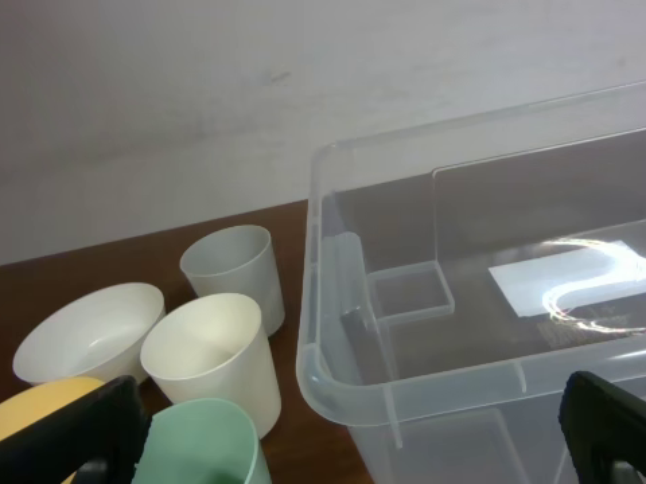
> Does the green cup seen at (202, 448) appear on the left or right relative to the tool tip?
Left.
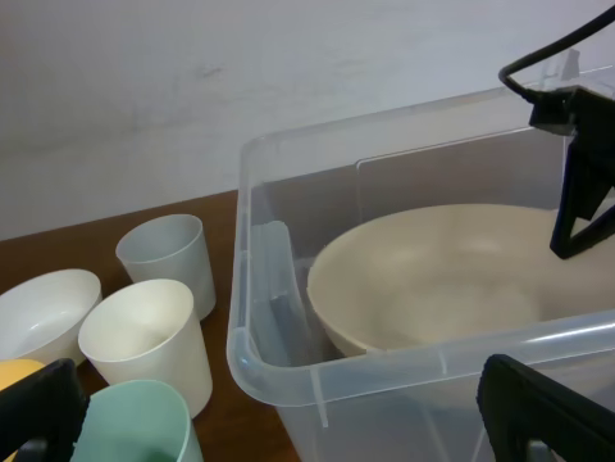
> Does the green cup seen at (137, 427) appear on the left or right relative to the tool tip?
Left.
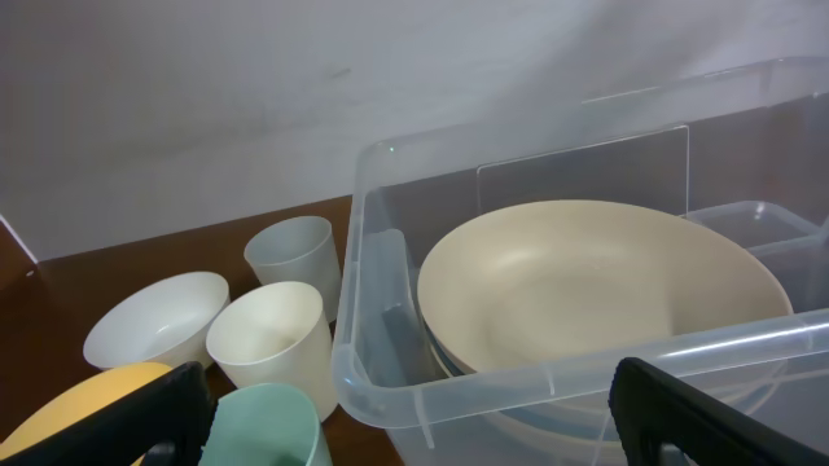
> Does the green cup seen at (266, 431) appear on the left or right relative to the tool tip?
Left.
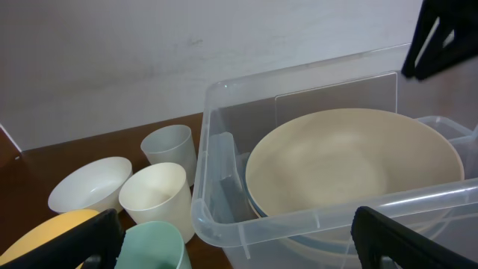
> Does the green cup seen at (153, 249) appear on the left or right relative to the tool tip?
Left.
